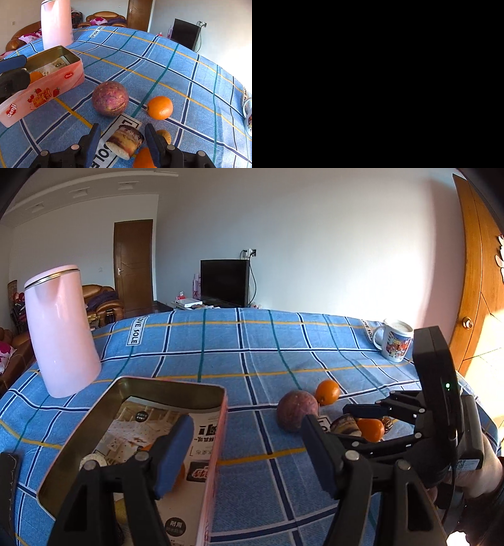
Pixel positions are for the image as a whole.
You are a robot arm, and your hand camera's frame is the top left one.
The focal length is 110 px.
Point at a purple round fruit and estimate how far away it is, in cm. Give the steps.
Location: (110, 98)
Opposite edges: (108, 116), (112, 80)
Size in the image = √((112 − 108)² + (116 − 80)²) = 36 px
Real size ≈ 4.6 cm
Distance = focal length × real size ÷ size in the image = 110 × 4.6 ÷ 36 = 14.1 cm
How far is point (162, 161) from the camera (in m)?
0.064
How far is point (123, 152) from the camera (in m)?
0.100
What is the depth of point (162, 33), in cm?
250.0
